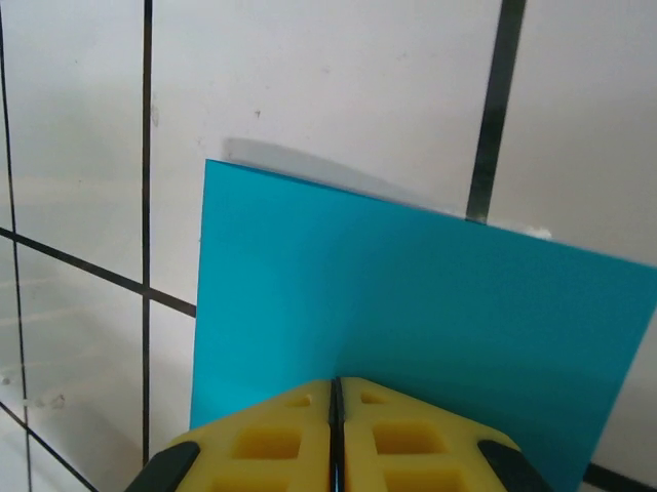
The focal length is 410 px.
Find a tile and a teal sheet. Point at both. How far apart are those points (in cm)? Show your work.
Tile: at (361, 86), depth ~ 8.3 cm
Teal sheet: at (511, 330), depth ~ 7.1 cm
Offset across the image ~ 5.4 cm
Depth offset = 8.3 - 7.1 = 1.2 cm
Total distance = sqrt(offset across the image**2 + depth offset**2) = sqrt(5.4**2 + 1.2**2) = 5.5 cm
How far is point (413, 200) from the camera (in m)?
0.081
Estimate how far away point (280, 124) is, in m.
0.096
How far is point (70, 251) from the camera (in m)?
0.158
